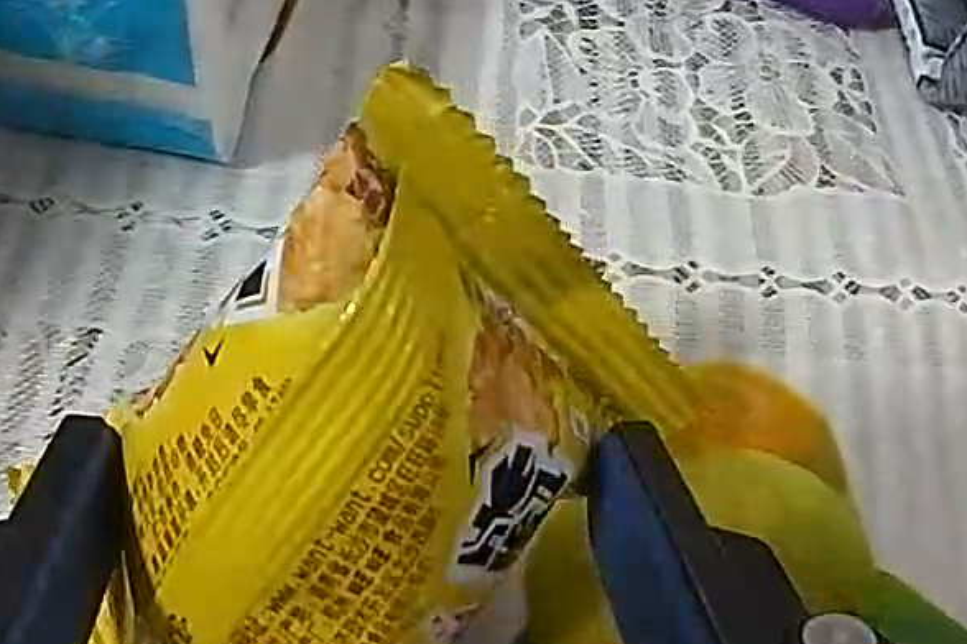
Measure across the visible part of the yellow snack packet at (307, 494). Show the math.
Actual span ≈ 3.9 cm
Endpoints: (171, 370), (456, 630)
Span in the image = √((456 − 171)² + (630 − 370)²) = 386 px
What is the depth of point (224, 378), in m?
0.096
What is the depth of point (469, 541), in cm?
9.2
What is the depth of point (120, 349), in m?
0.152
